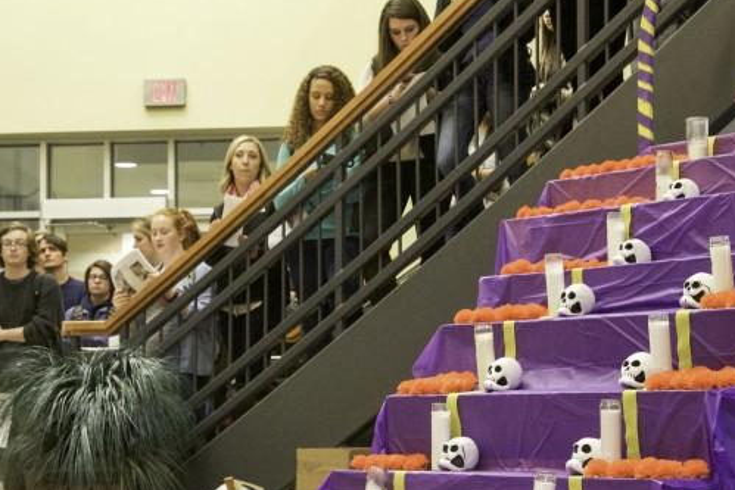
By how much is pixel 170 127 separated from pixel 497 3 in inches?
237

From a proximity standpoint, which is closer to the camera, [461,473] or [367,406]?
[461,473]

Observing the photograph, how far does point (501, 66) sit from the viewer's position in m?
7.37

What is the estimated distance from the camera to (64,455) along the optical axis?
7400 millimetres

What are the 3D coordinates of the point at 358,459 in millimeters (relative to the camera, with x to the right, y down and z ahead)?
(-29, 717, 5611)

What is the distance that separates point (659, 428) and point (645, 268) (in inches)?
39.3

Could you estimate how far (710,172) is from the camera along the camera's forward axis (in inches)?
254

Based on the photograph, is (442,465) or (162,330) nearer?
(442,465)

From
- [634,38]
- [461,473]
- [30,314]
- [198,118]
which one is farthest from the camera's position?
[198,118]

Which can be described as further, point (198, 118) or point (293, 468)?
point (198, 118)

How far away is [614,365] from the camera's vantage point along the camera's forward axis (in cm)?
550

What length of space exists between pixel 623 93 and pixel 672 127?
24 cm

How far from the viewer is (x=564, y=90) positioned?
24.7 ft

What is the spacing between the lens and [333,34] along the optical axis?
12848 millimetres

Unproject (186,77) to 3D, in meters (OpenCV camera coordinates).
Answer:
(-1.39, -1.29, 12.92)

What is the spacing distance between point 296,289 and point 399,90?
3.31ft

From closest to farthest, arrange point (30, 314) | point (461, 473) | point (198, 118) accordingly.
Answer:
point (461, 473), point (30, 314), point (198, 118)

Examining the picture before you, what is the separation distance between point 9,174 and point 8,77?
2.57 feet

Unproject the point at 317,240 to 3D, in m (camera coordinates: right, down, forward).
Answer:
(-0.23, -0.02, 7.56)

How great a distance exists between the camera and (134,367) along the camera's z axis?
758cm

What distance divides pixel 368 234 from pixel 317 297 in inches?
14.2

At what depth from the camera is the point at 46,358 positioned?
7.73 metres

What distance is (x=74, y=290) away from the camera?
9.44 m
